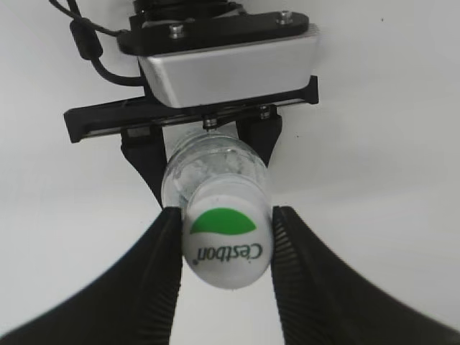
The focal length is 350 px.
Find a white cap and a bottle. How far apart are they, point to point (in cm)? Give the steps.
White cap: pixel (227, 246), depth ≈ 10.3 cm
Bottle: pixel (208, 156), depth ≈ 16.5 cm
Difference in the image plane ≈ 2.8 cm
Depth difference = 16.5 - 10.3 = 6.2 cm
Straight-line distance = √(difference in the image plane² + depth difference²) = √(2.8² + 6.2²) = 6.8 cm
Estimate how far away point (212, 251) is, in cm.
10.4
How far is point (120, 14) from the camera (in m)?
0.262
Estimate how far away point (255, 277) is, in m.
0.103
